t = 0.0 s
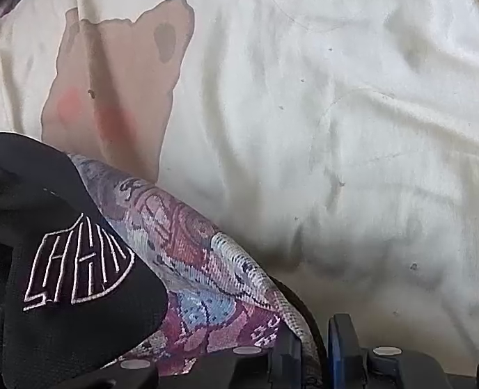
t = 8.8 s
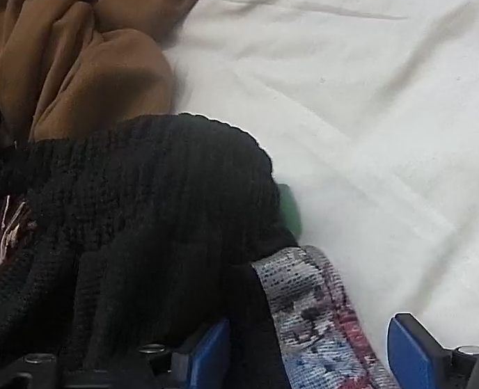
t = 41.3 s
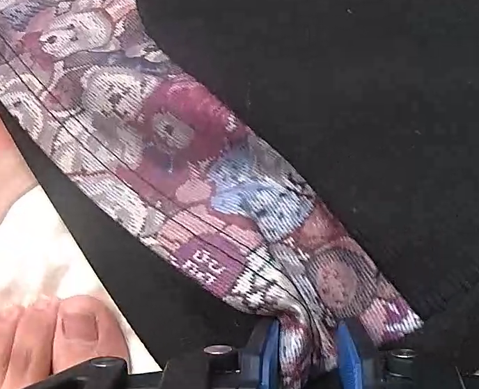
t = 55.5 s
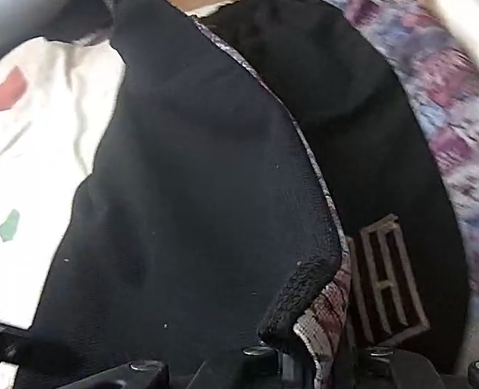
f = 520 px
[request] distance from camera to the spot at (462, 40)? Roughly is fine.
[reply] around 33 cm
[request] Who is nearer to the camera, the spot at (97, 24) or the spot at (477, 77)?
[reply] the spot at (477, 77)
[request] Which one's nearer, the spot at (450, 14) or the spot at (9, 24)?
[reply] the spot at (450, 14)
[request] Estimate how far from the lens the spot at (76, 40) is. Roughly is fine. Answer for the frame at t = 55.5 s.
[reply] around 73 cm
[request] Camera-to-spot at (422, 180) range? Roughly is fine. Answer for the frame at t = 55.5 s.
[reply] around 27 cm
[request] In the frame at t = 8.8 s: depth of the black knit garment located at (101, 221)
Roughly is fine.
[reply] around 15 cm
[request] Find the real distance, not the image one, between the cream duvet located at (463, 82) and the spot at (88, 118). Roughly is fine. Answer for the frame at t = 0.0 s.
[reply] around 27 cm
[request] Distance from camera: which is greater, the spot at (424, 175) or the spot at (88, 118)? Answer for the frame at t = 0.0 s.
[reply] the spot at (88, 118)
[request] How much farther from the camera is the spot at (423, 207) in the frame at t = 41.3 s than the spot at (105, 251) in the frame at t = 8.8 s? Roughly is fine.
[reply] 3 cm
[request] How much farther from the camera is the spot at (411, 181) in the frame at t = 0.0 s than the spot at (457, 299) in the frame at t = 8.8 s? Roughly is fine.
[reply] 5 cm
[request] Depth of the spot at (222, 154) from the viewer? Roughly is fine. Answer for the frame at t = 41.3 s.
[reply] around 19 cm
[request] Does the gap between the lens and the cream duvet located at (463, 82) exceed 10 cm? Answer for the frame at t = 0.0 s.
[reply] yep
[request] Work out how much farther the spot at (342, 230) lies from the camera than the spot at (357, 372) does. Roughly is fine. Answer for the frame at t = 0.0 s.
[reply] around 12 cm
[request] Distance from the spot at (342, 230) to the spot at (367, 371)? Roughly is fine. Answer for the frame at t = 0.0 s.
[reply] around 12 cm
